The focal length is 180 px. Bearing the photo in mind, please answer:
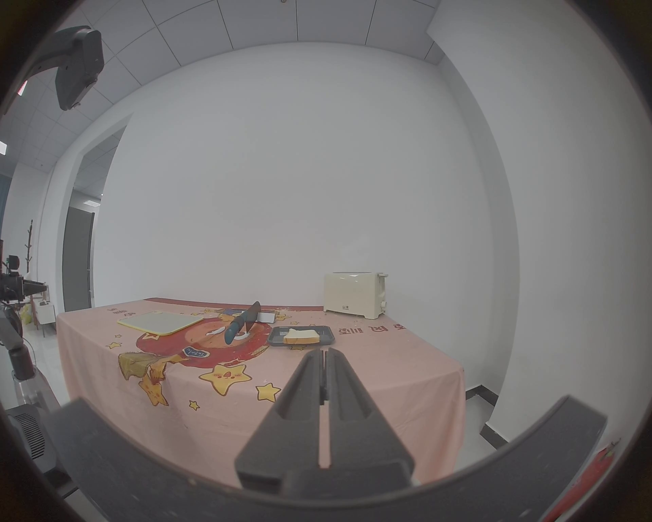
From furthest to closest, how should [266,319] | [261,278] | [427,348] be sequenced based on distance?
[261,278] → [266,319] → [427,348]

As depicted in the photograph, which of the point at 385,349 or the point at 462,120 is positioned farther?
the point at 462,120

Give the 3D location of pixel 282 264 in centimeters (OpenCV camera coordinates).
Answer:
(-20.4, 1.8, 81.4)

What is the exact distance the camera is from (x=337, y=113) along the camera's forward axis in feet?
2.816

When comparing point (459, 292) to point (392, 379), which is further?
point (459, 292)

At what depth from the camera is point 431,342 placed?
841 mm

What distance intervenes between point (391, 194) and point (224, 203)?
2.827 feet

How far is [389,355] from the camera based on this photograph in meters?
0.324

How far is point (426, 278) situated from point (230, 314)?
3.039ft

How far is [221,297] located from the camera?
79.0 centimetres

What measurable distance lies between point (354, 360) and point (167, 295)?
1039mm

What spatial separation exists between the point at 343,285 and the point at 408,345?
1.119 ft

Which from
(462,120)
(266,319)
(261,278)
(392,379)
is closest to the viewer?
(392,379)

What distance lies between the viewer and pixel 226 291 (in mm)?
793

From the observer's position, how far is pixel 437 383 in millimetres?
234

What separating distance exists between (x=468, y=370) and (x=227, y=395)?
1.355 m

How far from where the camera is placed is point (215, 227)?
804 mm

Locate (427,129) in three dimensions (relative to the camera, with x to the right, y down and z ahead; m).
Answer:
(0.659, -0.851, 0.889)

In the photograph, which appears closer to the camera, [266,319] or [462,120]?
[266,319]

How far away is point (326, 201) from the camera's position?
83.8cm

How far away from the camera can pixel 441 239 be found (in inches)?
34.09

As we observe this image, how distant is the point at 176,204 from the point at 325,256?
0.896 metres

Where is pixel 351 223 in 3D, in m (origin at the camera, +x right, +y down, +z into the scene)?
(0.125, -0.180, 0.841)
